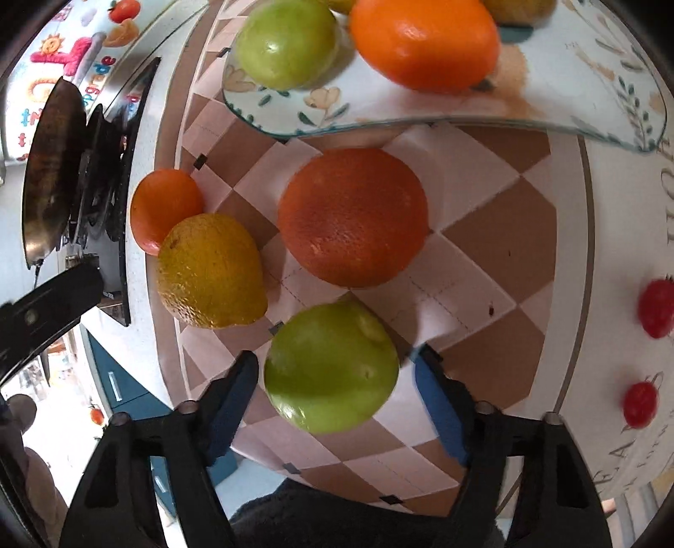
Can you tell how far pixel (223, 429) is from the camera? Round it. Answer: 7 centimeters
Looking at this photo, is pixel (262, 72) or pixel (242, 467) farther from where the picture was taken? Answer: Pixel (242, 467)
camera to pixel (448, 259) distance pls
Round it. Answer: 11 centimeters
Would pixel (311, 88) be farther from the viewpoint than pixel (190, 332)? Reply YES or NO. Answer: NO
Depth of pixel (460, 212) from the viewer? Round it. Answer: 10 centimeters
